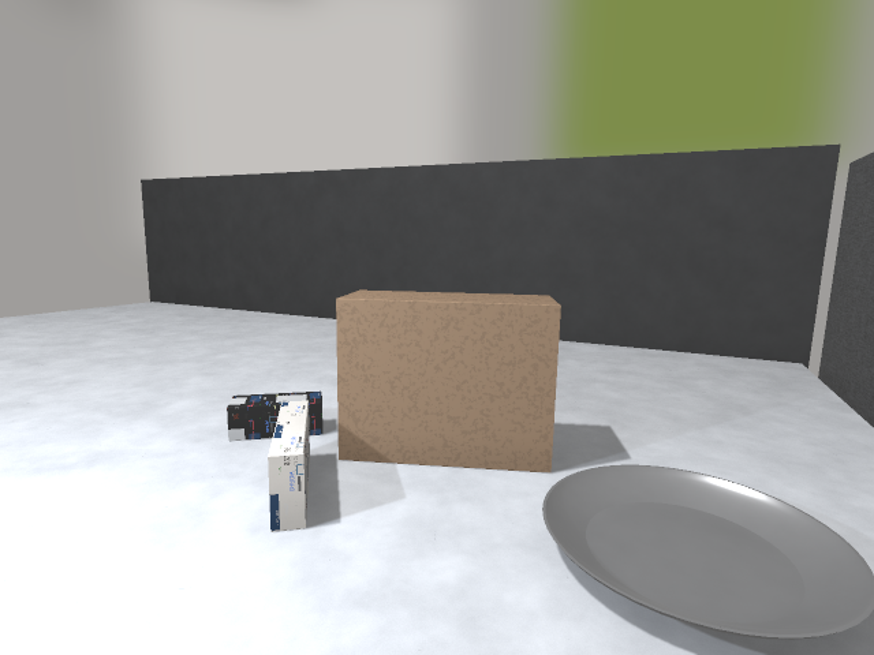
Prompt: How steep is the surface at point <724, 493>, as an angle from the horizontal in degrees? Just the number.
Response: 33

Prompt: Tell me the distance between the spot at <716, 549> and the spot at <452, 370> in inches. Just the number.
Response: 10.4

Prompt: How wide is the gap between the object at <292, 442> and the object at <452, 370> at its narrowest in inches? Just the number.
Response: 1.2

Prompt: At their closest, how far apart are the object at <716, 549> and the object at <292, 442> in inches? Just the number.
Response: 7.4

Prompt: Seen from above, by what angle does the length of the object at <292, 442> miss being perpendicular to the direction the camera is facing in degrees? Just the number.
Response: 77

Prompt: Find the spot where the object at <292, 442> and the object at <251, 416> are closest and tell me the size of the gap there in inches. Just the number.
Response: 2.6

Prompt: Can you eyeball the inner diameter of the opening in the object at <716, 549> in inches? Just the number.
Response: 8.2

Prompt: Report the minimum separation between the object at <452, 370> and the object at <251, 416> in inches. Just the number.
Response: 1.5

